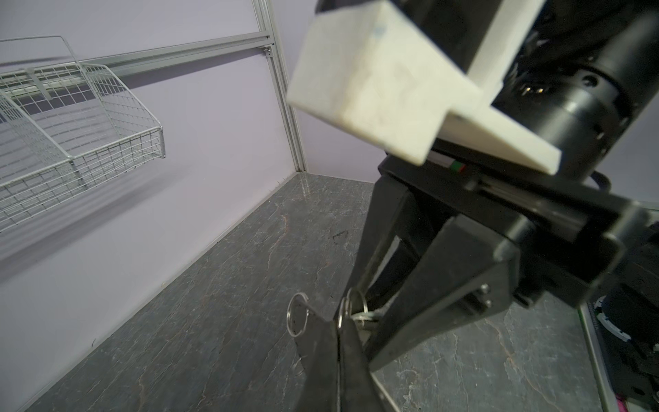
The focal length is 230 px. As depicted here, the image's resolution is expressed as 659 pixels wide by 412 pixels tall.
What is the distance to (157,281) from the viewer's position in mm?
514

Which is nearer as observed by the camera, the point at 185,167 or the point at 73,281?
the point at 73,281

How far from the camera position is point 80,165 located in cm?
27.8

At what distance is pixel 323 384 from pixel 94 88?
532 millimetres

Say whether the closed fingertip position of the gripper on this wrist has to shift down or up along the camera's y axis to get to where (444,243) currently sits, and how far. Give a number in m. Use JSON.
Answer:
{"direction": "up", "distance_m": 0.036}

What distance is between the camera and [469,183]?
3.78 inches

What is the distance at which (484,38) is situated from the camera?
0.162 feet

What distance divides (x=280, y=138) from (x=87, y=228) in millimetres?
524

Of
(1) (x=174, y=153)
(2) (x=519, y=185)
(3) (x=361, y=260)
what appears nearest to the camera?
(2) (x=519, y=185)

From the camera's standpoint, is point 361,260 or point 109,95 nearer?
point 361,260

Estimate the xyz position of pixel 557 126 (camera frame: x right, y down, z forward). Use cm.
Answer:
(9.0, -2.9, 9.3)

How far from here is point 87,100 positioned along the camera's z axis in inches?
14.75

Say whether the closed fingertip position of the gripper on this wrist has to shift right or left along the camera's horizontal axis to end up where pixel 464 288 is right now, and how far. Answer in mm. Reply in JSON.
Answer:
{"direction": "right", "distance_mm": 49}

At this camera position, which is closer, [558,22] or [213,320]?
[558,22]

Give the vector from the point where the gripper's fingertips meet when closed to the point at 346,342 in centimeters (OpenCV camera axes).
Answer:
(0.5, -0.7, -1.5)

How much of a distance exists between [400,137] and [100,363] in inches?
23.54

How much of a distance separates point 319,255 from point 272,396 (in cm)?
24.3

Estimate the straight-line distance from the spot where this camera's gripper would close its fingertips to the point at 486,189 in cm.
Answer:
8.5

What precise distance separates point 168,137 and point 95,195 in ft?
0.537

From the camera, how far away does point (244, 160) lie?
2.229 ft

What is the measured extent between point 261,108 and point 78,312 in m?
0.590

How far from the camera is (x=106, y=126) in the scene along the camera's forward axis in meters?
0.399

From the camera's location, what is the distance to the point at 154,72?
0.456 metres

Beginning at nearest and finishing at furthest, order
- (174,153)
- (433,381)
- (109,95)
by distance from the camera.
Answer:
(433,381), (109,95), (174,153)

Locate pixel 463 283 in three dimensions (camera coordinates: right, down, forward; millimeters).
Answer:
(47, 27, 84)

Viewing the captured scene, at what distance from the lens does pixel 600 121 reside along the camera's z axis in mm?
93

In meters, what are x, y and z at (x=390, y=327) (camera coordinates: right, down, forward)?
(0.025, 0.050, 0.100)
